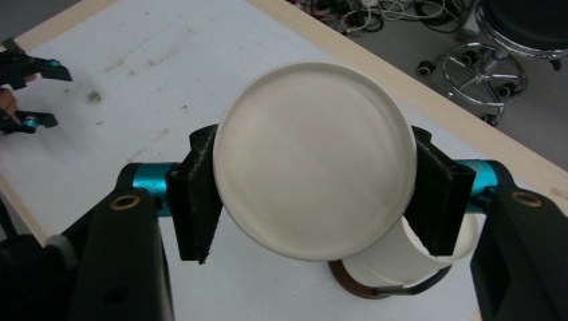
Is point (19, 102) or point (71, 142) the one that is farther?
point (19, 102)

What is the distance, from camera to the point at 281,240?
0.097 meters

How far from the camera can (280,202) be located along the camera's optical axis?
3.88 inches

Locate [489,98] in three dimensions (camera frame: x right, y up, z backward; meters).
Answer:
(0.924, 0.281, -1.291)

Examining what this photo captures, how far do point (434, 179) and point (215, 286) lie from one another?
0.336 m

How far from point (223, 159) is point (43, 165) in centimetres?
47.4

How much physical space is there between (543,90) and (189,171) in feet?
5.904

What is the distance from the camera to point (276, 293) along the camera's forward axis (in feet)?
1.159

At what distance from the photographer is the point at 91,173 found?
1.393 ft

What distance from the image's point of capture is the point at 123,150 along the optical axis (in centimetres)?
44.0

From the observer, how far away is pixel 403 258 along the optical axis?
0.213m

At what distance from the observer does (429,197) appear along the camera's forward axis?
9.0cm

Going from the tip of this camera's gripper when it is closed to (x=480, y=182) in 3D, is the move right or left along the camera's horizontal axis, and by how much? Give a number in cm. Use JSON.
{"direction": "right", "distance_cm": 4.9}

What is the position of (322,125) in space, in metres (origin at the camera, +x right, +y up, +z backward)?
(0.013, 0.012, -0.100)

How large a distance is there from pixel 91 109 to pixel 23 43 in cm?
23.0

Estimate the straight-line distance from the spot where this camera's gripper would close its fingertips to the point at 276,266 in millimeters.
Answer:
284

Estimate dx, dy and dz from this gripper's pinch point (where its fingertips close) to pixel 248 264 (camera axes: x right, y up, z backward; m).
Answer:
(-0.053, -0.123, -0.256)

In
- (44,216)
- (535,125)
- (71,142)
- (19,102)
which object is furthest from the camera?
(535,125)

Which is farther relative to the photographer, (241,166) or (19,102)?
(19,102)

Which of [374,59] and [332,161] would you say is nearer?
[332,161]

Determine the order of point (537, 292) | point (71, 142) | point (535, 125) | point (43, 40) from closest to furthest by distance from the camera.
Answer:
1. point (537, 292)
2. point (71, 142)
3. point (43, 40)
4. point (535, 125)

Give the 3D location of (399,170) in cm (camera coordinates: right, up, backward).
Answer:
(3.8, -0.3, -9.6)

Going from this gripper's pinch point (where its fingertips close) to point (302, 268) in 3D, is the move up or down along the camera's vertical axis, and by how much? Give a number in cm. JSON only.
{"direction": "down", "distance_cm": 12.7}

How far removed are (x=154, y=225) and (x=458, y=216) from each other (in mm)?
82

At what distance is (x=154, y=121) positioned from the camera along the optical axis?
0.461 m

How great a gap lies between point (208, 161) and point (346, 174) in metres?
0.046

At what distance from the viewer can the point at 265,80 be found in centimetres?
9.9
